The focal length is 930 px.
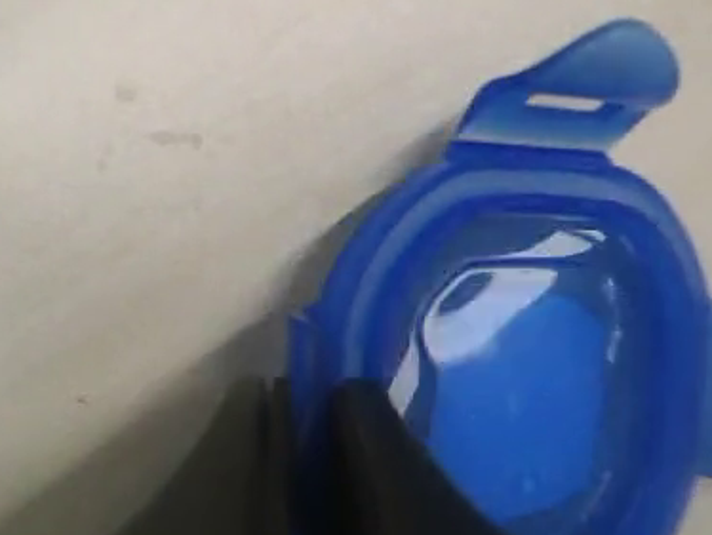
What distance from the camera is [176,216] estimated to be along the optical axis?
0.499ft

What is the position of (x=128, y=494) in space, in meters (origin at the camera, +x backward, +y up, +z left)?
(-0.149, -0.036, 0.036)

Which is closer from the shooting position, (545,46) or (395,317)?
(395,317)

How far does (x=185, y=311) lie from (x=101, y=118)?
0.03 metres

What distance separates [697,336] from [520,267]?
3.3 cm

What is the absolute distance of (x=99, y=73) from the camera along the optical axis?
14.8cm

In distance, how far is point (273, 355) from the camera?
0.512 ft

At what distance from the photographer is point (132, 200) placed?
15.0 cm

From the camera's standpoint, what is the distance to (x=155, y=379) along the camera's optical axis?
151 mm

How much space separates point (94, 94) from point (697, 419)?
114mm

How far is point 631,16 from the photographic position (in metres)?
0.17

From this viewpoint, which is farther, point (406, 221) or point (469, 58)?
point (469, 58)

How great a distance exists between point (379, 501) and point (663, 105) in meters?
0.10

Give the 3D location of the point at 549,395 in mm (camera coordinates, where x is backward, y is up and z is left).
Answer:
(-158, -21, -32)

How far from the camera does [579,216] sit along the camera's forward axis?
0.15 metres

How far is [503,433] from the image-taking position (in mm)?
156

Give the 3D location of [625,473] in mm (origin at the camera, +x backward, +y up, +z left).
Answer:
(-161, -34, -45)

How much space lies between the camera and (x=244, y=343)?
0.509ft

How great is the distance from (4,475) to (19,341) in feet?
0.07

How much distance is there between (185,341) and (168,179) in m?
0.03
